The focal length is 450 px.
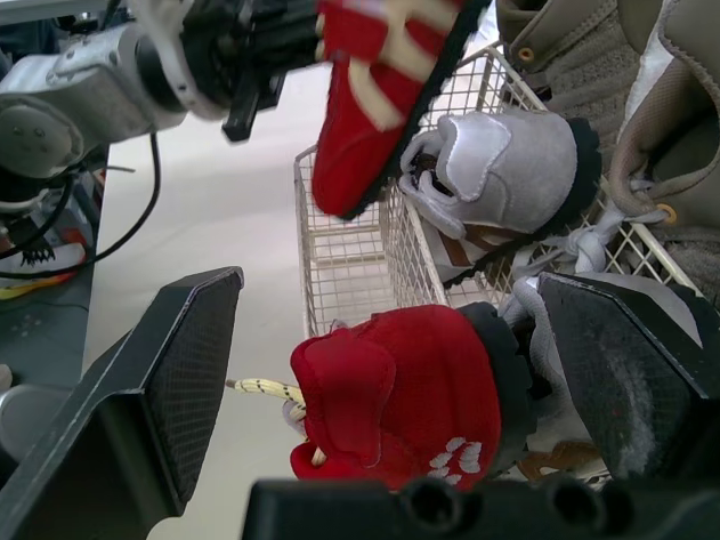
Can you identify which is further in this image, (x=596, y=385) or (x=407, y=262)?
(x=407, y=262)

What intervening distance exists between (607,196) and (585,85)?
2.73 inches

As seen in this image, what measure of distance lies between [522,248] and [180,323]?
0.205 meters

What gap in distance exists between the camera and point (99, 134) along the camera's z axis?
0.265 m

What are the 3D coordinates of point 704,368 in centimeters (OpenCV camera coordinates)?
(4.8, 1.4, 6.1)

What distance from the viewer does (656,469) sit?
0.063 meters

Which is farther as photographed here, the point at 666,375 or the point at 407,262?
the point at 407,262

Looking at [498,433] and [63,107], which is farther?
[63,107]

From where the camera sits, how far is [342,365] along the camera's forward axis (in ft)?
0.414

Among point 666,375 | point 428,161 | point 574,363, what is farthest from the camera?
point 428,161

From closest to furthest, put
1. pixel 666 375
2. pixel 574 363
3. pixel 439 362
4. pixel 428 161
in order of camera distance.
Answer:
pixel 666 375, pixel 574 363, pixel 439 362, pixel 428 161

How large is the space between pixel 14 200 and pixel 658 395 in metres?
0.350

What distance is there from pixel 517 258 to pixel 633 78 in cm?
10.6

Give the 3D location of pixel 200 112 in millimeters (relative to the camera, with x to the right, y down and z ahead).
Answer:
(-88, -87, 246)

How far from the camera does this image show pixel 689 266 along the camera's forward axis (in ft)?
0.482

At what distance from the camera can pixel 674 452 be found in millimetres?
61

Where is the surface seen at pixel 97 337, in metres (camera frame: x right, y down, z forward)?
(-0.202, 0.052, 0.342)

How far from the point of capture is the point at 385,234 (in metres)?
0.383

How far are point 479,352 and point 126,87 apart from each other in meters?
0.234

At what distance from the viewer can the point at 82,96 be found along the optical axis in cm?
24.3

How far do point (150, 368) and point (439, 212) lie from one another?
0.174m

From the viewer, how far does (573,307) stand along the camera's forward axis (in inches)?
3.51

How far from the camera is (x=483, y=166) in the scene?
0.183 m
